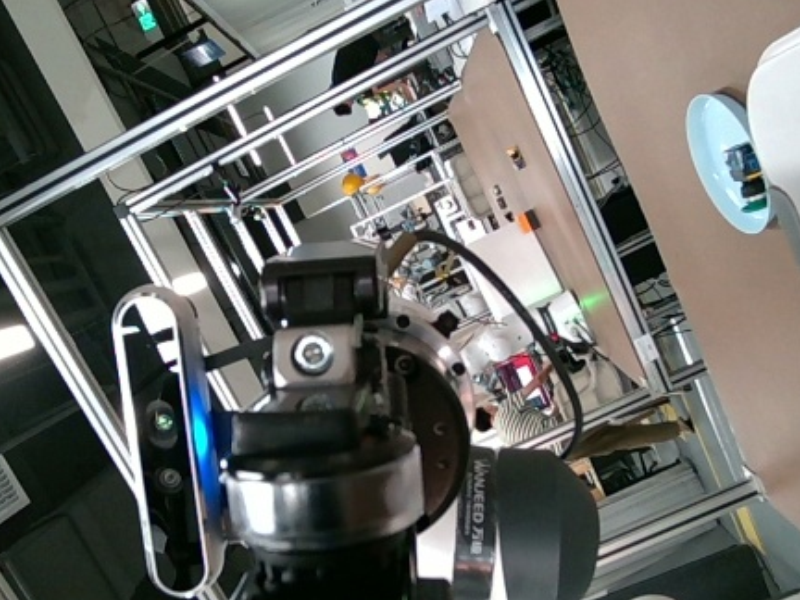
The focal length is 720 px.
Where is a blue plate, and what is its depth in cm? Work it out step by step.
Pixel: (717, 121)
Endpoints: (708, 95), (744, 233)
Apparent span = √((744 − 708)² + (233 − 95)²) = 143 px
True span ≈ 18.2 cm
Distance from the camera = focal length × true span / apparent span = 720 × 18.2 / 143 = 91.6 cm
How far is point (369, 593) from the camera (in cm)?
12.1
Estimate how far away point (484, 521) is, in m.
0.343
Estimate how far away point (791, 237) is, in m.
0.500
